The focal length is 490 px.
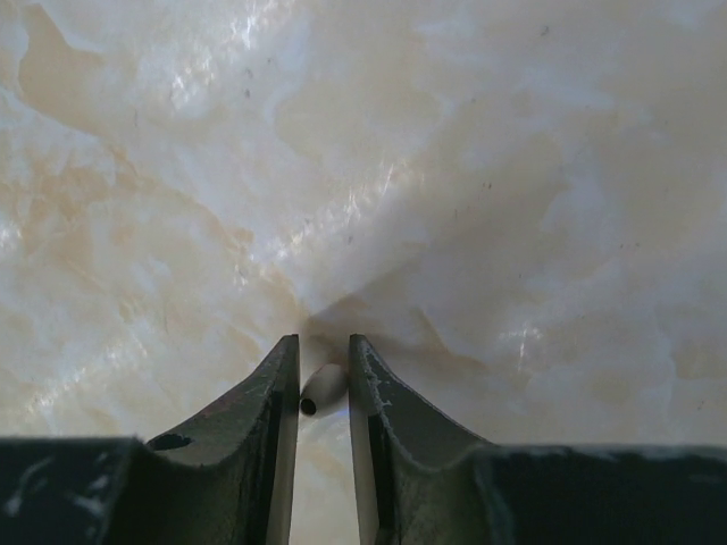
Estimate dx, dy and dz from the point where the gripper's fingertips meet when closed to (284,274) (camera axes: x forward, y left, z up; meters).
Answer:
(0.003, 0.013, 0.021)

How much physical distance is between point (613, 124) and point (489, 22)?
4.0cm

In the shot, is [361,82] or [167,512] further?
[361,82]

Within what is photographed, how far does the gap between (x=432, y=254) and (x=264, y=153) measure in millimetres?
57

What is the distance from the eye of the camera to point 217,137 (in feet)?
0.476

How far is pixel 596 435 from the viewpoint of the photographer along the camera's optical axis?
144 mm

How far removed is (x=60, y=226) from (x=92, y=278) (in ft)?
0.068

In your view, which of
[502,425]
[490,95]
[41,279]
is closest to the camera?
[490,95]

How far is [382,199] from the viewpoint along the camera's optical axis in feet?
0.459

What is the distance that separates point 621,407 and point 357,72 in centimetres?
11.8

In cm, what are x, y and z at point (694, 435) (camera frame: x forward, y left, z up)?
(13.8, -9.1, -4.5)

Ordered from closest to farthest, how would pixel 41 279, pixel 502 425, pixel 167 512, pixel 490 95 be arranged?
pixel 167 512, pixel 490 95, pixel 502 425, pixel 41 279

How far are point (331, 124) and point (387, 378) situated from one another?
73 mm

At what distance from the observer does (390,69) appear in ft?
0.431

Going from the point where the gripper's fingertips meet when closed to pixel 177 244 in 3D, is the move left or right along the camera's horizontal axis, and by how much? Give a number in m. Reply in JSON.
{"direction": "left", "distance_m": 0.048}

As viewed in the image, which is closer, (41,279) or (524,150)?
(524,150)

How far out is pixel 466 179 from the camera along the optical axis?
0.440 feet

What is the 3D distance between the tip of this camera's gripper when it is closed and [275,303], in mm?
20

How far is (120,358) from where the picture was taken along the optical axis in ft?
0.560

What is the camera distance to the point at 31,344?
17.8 cm

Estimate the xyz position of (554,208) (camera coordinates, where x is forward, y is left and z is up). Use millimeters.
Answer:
(132, -50, 17)

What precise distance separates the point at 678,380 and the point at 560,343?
32 millimetres

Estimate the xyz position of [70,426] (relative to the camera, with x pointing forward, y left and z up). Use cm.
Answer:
(18.3, 11.4, -6.0)

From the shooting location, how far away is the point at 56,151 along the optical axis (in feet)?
0.514

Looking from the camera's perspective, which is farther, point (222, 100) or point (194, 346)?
point (194, 346)

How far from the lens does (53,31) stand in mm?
147

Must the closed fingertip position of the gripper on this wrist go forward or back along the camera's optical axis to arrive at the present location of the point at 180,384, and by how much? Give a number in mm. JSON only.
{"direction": "forward", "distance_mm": 20}
